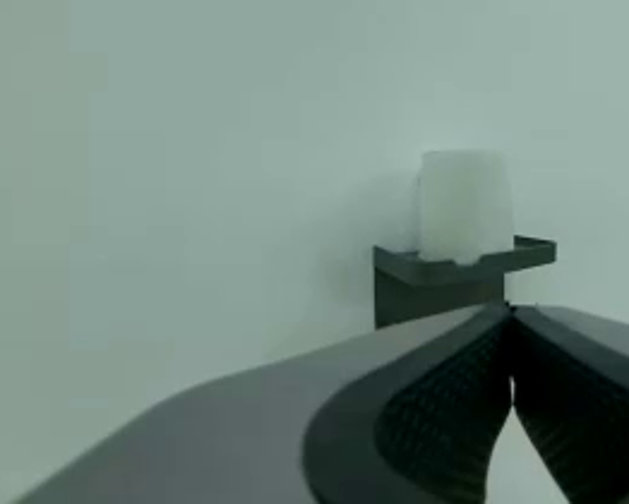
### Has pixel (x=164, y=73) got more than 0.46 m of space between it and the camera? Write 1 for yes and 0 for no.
0

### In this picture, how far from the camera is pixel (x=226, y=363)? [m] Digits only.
0.370

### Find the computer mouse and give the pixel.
Not in the image

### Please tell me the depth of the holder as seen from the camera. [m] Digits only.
0.297

